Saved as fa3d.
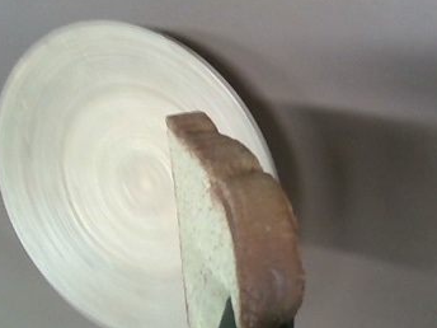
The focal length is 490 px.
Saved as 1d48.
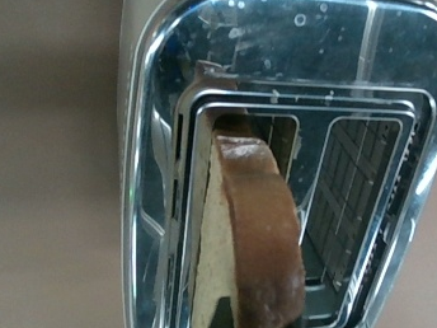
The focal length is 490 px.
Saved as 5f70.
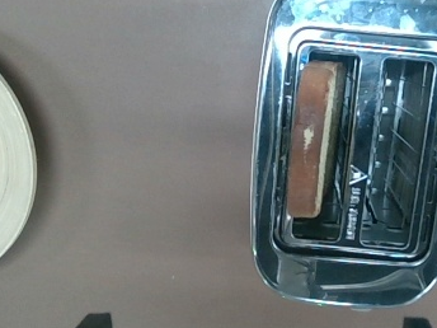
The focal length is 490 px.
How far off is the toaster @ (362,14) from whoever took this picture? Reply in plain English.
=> The depth is 320 mm.
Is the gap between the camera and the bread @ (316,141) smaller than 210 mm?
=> No.
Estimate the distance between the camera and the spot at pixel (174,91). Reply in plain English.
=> 545 mm or so.
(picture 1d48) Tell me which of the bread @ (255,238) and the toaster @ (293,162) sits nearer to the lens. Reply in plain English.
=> The bread.
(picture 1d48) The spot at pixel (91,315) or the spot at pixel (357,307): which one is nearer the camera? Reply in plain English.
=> That's the spot at pixel (357,307).
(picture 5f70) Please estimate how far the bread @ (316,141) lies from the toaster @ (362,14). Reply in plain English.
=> Just about 97 mm.
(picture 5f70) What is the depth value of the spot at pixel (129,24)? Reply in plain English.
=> Roughly 537 mm.
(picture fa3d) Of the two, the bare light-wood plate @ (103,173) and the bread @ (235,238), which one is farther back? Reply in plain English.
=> The farther one is the bare light-wood plate.
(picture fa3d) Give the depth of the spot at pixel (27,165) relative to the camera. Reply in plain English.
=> Roughly 520 mm from the viewpoint.
